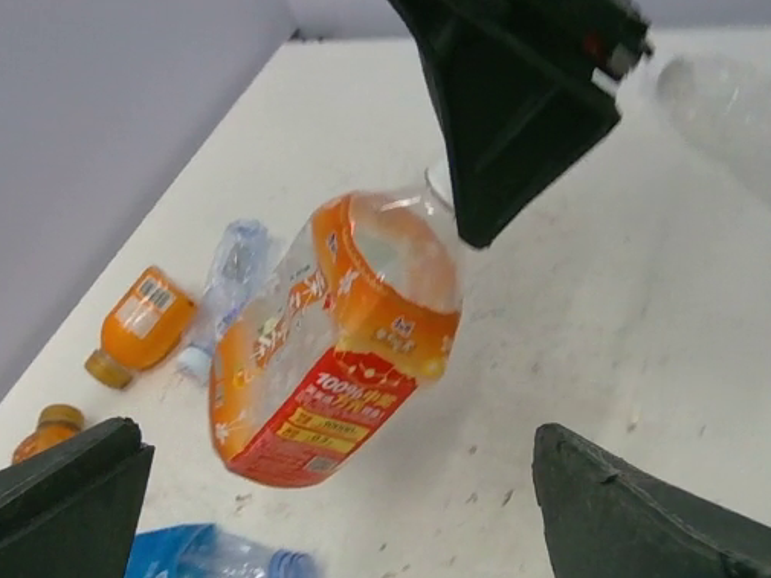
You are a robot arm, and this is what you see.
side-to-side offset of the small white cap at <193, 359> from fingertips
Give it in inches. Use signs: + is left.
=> 5.5
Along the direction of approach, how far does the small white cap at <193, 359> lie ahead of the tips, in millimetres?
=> 278
